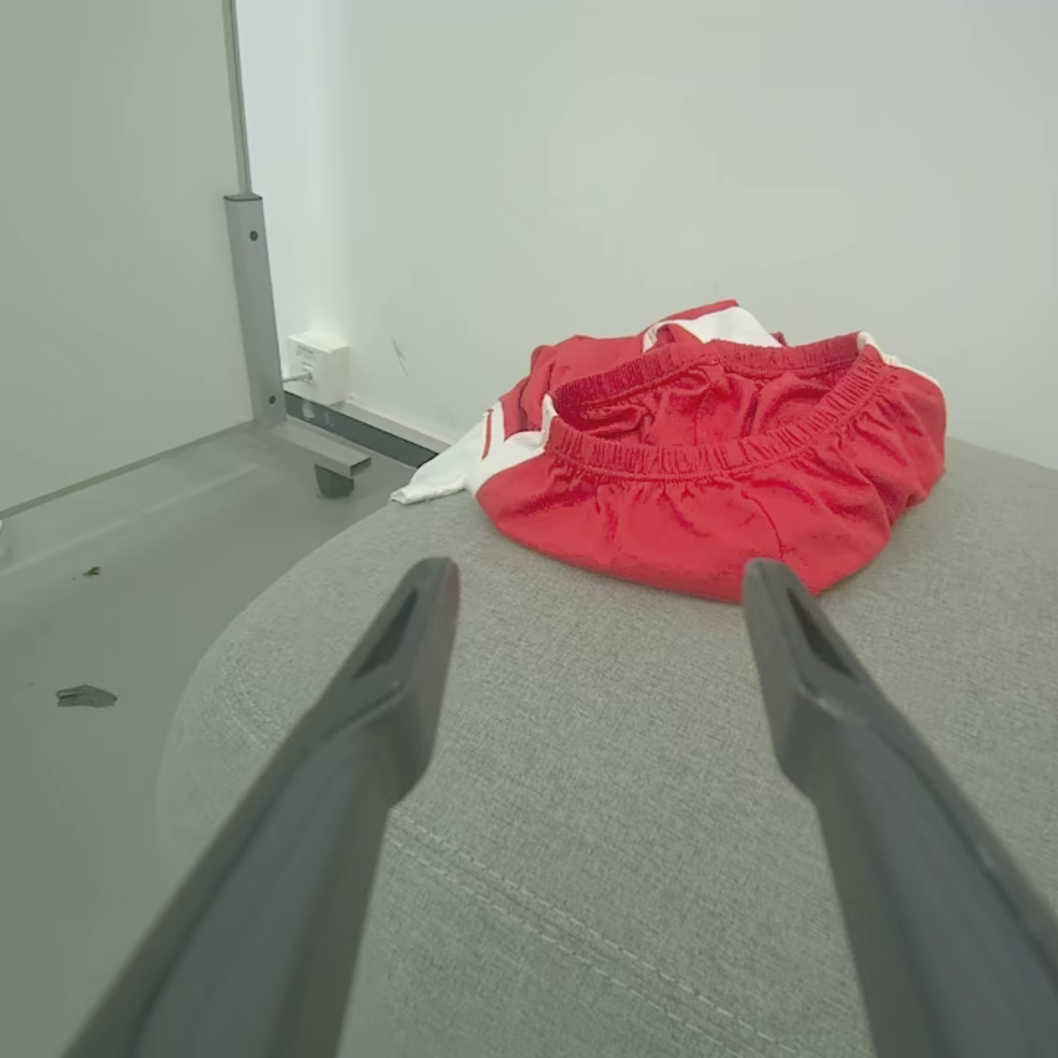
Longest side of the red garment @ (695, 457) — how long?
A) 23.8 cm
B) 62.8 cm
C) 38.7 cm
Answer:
A
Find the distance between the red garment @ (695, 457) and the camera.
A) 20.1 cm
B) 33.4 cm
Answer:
B
